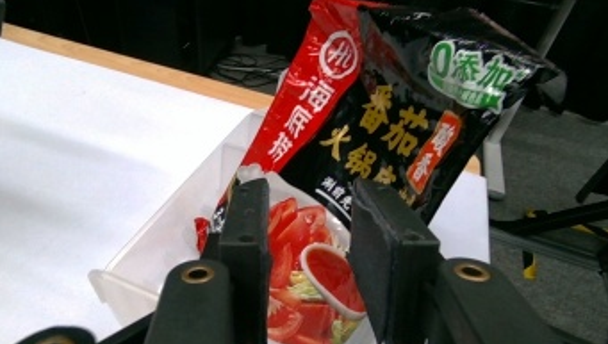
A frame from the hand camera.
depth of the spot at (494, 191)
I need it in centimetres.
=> Approximately 146.9 cm.
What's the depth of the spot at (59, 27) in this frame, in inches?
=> Approximately 59.1 in.
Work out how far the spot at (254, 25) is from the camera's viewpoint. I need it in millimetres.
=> Approximately 2066 mm.
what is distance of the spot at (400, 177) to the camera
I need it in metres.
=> Approximately 0.175 m.
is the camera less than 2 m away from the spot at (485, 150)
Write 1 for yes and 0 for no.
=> 1
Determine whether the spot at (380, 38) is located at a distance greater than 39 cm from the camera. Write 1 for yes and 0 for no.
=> 0
